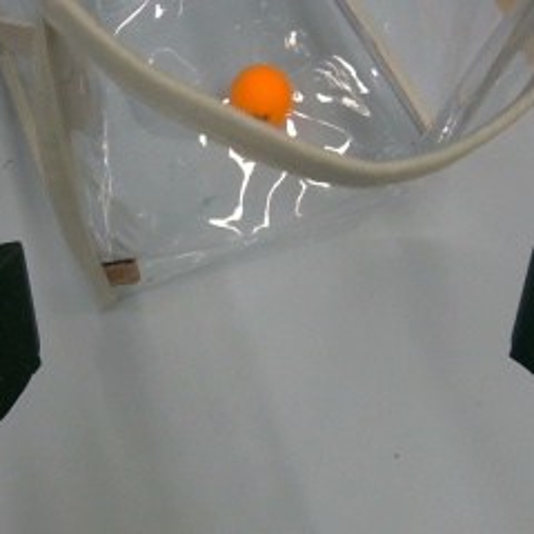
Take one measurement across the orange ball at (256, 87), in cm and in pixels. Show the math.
Actual size ≈ 3.8 cm
Endpoints: (237, 78), (291, 105)
Apparent size = √((291 - 237)² + (105 - 78)²) = 60 px
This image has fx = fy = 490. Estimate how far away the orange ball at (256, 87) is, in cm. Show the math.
Depth = focal length × actual size / apparent size = 490 × 3.8 / 60 = 31.0 cm
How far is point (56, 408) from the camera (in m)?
0.288
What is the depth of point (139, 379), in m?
0.292
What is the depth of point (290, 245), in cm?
31.0
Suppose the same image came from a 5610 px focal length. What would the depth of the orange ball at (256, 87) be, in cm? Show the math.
Depth = focal length × actual size / apparent size = 5610 × 3.8 / 60 = 355.3 cm
